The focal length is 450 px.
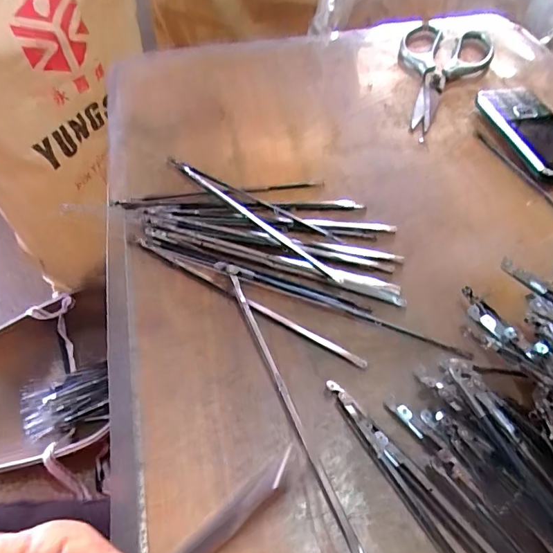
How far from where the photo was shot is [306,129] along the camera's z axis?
0.438m

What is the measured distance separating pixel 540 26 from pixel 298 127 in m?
0.465

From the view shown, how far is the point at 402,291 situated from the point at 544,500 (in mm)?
138

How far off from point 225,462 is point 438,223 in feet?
0.786

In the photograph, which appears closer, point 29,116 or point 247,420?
point 247,420

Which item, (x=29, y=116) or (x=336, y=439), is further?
(x=29, y=116)

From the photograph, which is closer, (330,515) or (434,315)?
(330,515)

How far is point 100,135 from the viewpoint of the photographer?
30.89 inches

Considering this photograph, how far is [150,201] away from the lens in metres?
0.355

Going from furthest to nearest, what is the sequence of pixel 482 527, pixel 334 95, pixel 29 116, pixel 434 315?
pixel 29 116 → pixel 334 95 → pixel 434 315 → pixel 482 527

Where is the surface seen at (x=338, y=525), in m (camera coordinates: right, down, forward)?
(0.030, 0.121, 0.219)

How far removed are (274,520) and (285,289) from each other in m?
0.141

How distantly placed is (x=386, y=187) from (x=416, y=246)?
2.52 inches

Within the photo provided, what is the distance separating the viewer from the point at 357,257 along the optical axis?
12.83 inches

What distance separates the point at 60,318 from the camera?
0.915 m

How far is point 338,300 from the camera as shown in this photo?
0.993 feet

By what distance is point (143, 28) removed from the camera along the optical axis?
86.8 cm

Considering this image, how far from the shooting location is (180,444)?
0.243 meters

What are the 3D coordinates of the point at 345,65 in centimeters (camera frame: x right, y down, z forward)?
(7.5, -23.1, 50.4)

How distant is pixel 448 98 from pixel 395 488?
382 millimetres

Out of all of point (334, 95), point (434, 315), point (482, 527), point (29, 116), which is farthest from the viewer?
point (29, 116)

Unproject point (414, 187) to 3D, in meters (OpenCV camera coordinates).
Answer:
(0.114, -0.074, 0.380)

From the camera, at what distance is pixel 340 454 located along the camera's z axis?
0.240 meters
